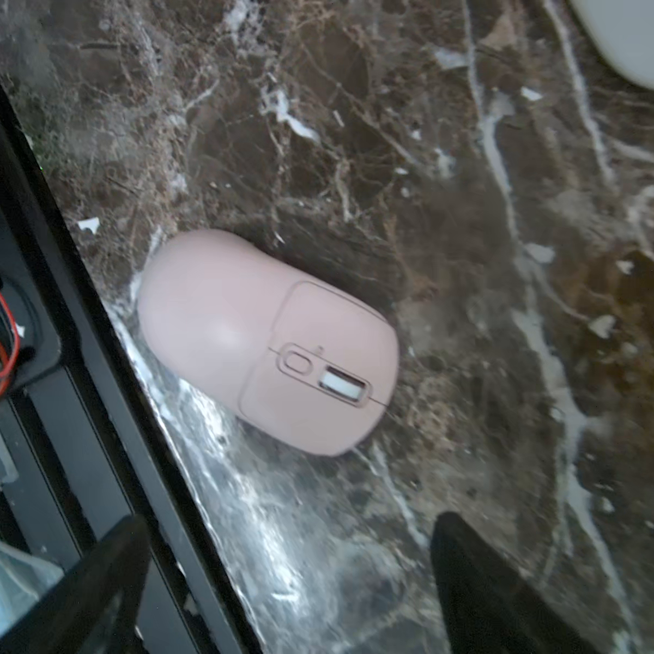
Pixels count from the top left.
Find the left/right offset of the black rail at (86, 340) relative to the tips of the gripper. (in inches) A rough figure will do.
left by 4 inches
find the forward offset of the black rail at (86, 340) from the fingertips along the gripper's pointing direction
(in inches) A rough figure will do.
3 inches
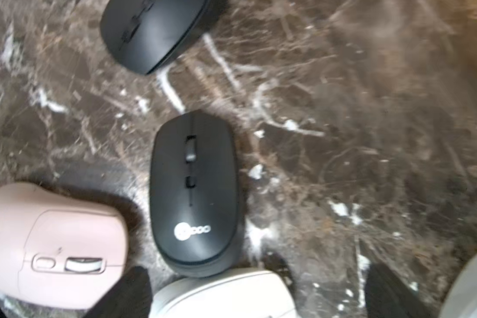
Find the left/right offset of the pink mouse relative to the tips of the gripper. (in inches) A rough figure will do.
left by 5 inches
find the forward offset of the pink mouse from the fingertips along the gripper's pointing direction
(in inches) A rough figure will do.
2 inches
